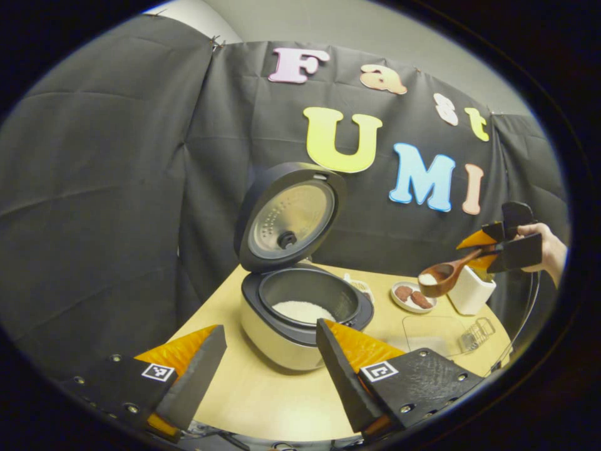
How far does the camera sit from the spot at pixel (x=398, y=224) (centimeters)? Somewhere near 90.1 cm.
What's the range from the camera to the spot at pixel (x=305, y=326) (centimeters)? About 29.9 cm.
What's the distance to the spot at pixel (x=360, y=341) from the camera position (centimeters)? 10.4 cm or so.
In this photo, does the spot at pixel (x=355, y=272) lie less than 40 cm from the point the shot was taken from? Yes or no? No
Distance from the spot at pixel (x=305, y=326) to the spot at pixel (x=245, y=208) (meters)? About 0.252 m apart.
